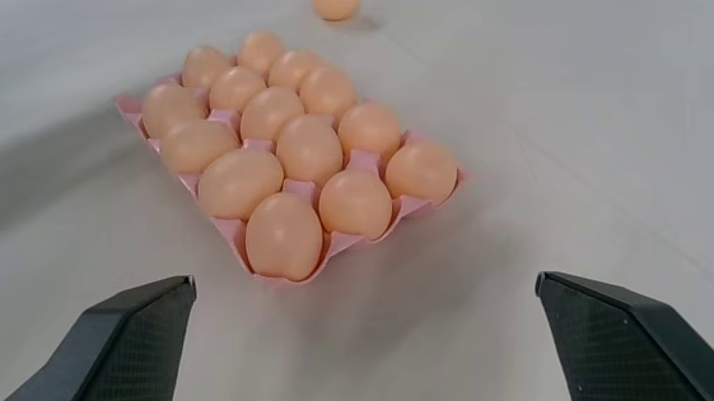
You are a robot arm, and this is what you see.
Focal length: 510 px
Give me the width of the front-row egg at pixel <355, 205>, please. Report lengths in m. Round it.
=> 0.04 m wide.
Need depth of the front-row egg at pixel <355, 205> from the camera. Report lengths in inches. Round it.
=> 10 in from the camera.
